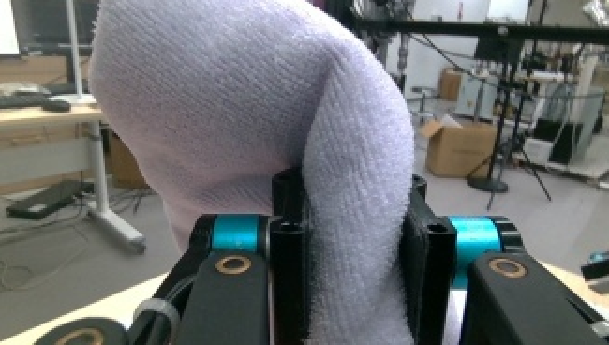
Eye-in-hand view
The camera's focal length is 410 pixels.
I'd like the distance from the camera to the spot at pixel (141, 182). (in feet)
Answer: 7.8
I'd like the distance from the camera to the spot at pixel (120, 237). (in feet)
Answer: 5.9
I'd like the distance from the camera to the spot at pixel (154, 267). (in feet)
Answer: 5.4
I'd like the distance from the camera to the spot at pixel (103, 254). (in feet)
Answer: 5.7
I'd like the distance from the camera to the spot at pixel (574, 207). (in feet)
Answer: 8.4
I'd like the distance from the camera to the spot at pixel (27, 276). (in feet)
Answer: 5.1
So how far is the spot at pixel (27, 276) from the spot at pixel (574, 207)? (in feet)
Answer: 9.7
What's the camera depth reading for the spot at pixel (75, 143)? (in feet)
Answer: 6.0
